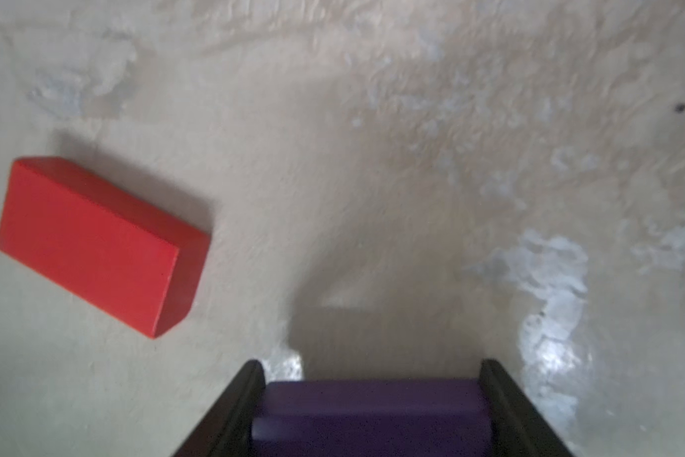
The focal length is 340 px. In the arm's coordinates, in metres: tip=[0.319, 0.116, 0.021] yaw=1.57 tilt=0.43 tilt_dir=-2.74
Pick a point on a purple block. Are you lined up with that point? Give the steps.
Purple block: pixel (369, 437)
Where the gripper would land: (378, 386)
Gap right in the image ≈ 0.001 m
Gap up in the image ≈ -0.001 m
Image right, in the arm's axes = (cos(yaw), sin(yaw)) = (cos(1.57), sin(1.57)) = (0.001, 1.000)
Image up, in the arm's axes = (-sin(yaw), cos(yaw)) = (-1.000, 0.001)
Move = gap right * image right + gap up * image up = 0.001 * (0.001, 1.000) + (-0.001) * (-1.000, 0.001) = (0.001, 0.001) m
Target = tip + move = (0.319, 0.116) + (0.001, 0.001) = (0.320, 0.117) m
Distance to move = sqrt(0.001^2 + 0.001^2) = 0.001 m
Lined up (within 0.02 m)? 0.001 < 0.02, so yes
